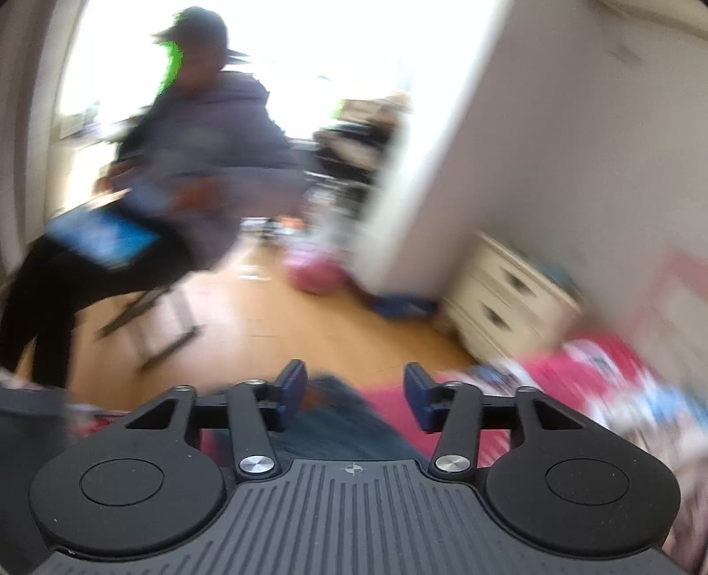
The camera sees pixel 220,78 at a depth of 57 centimeters.
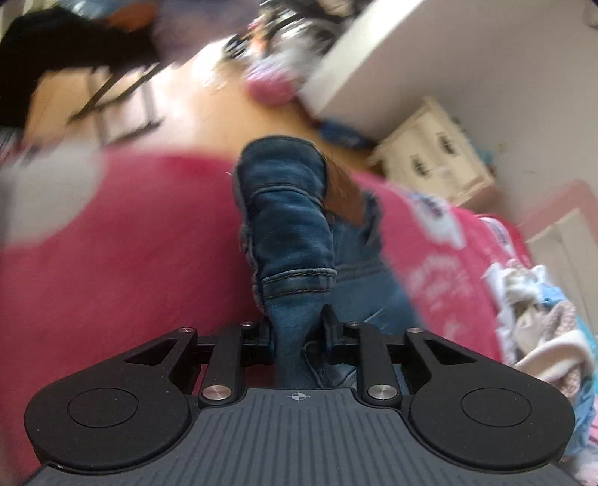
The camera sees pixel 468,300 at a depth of 42 centimeters.
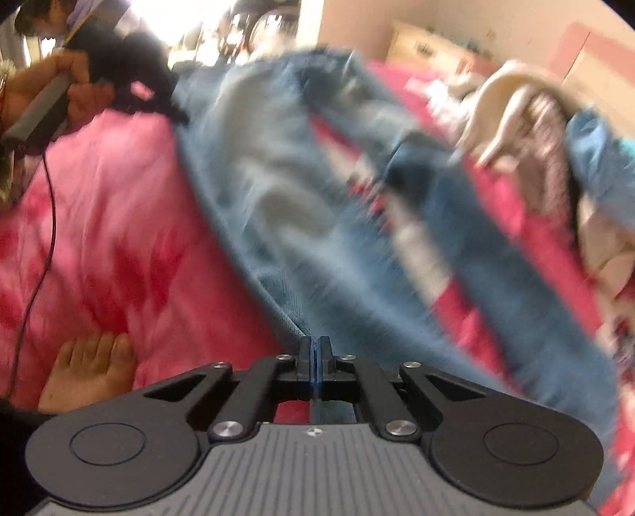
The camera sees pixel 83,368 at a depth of 15 centimeters.
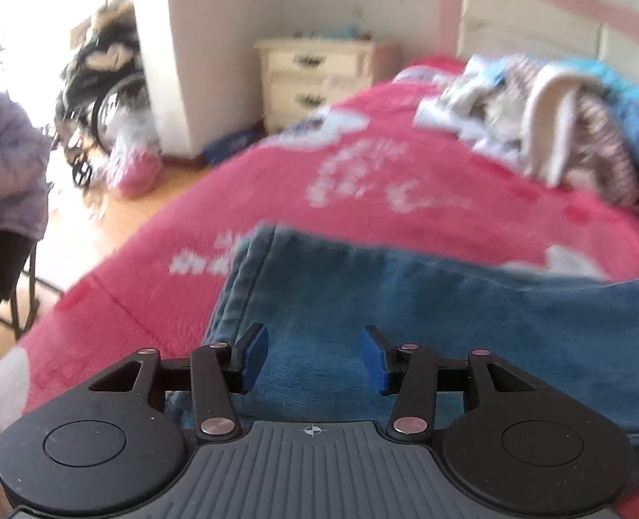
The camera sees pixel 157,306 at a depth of 24 centimeters.
